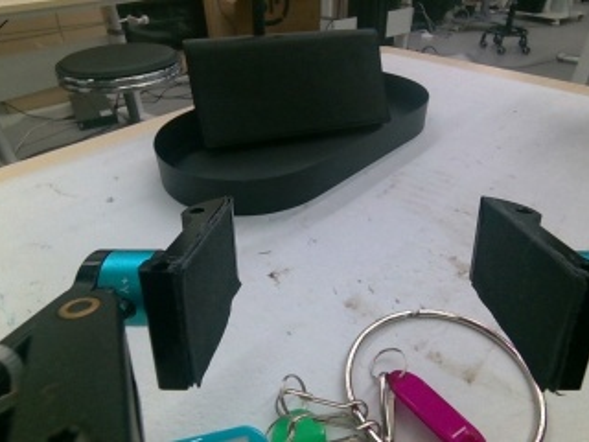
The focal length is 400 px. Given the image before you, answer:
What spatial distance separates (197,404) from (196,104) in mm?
260

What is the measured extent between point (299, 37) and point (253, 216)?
188 millimetres

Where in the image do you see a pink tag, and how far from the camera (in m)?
(431, 406), 0.163 m

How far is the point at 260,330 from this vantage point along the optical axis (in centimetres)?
20.8

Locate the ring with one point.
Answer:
(444, 374)

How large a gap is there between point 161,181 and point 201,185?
72 mm

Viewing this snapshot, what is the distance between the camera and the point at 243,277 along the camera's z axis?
24.1cm

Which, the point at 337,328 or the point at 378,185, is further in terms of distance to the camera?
the point at 378,185

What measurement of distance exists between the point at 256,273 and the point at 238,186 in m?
0.066

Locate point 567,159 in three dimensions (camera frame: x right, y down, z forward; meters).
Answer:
(0.252, -0.057, 0.350)

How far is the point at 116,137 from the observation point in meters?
0.443

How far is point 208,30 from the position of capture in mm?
2701

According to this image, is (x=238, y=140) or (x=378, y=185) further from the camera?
(x=238, y=140)

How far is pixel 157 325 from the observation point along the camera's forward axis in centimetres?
7.7

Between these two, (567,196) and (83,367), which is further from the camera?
(567,196)

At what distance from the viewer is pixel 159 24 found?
2.557 m

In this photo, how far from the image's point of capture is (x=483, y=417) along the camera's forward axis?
0.166 metres

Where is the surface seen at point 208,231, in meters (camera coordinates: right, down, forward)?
(-0.019, 0.002, 0.089)

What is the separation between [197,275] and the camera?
3.23 inches
